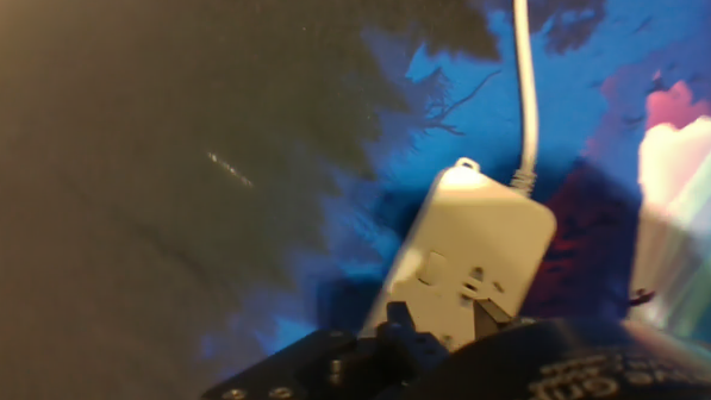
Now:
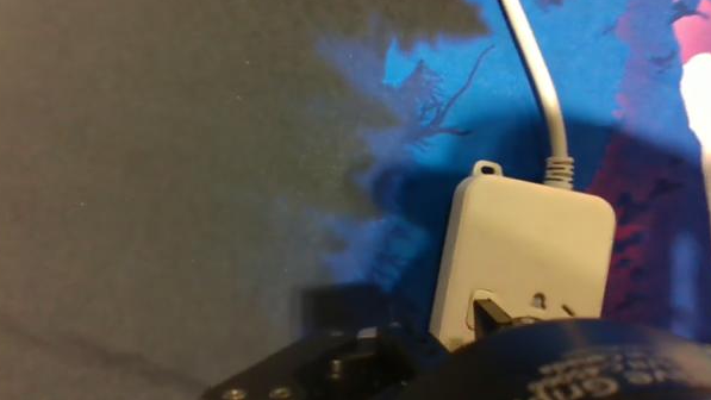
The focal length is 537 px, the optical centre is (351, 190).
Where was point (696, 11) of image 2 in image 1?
[670, 89]
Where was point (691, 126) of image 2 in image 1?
[641, 179]
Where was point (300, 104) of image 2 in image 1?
[336, 74]
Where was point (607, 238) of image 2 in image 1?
[544, 242]
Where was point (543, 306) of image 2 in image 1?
[480, 279]
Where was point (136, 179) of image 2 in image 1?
[193, 95]
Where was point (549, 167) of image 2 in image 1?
[515, 176]
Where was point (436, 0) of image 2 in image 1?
[465, 23]
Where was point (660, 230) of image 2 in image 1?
[591, 253]
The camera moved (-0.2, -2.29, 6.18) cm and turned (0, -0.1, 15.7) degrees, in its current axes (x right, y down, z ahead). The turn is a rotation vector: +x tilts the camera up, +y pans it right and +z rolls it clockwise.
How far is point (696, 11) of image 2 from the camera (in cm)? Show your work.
In image 1: (670, 89)
Lens distortion: small
With the camera's turn undone = (670, 89) rotated by (0, 0.1, -15.7) degrees = (632, 6)
Disparity in x = 632 - 696 = -64 px
Pixels from centre = 632 - 351 = 281 px
Depth = (focal length · move right - pixels from centre · move ahead) / disparity = (537 · (-0.2) - 281 · 6.18) / (-64) = (-107.4 - 1736.58) / (-64) = -1843.98 / (-64) = 28.8 cm
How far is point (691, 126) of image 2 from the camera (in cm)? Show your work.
In image 1: (641, 179)
Lens distortion: small
With the camera's turn undone = (641, 179) rotated by (0, 0.1, -15.7) degrees = (628, 101)
Disparity in x = 628 - 691 = -63 px
Pixels from centre = 628 - 351 = 277 px
Depth = (focal length · move right - pixels from centre · move ahead) / disparity = (537 · (-0.2) - 277 · 6.18) / (-63) = (-107.4 - 1711.86) / (-63) = -1819.26 / (-63) = 28.9 cm
